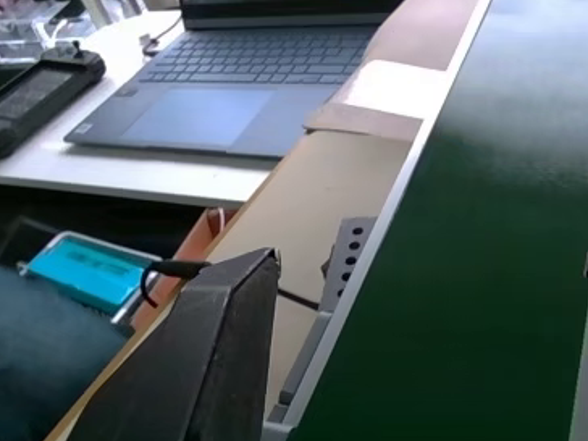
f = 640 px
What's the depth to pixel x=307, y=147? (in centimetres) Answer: From the viewpoint of this photo, pixel x=307, y=147 is 41.0 cm away.
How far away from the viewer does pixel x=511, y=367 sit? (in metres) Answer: The range from the camera to pixel x=511, y=367 is 0.164 m.
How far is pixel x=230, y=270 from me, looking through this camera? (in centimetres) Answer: In camera coordinates, pixel x=230, y=270 has a depth of 8.9 cm.
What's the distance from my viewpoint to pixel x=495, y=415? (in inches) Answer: Pixel x=495, y=415 is at a depth of 6.1 in.
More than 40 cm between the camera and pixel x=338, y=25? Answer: yes
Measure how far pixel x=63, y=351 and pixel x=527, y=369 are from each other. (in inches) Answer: Straight-line distance, pixel x=63, y=351 to pixel x=527, y=369: 17.2 in.
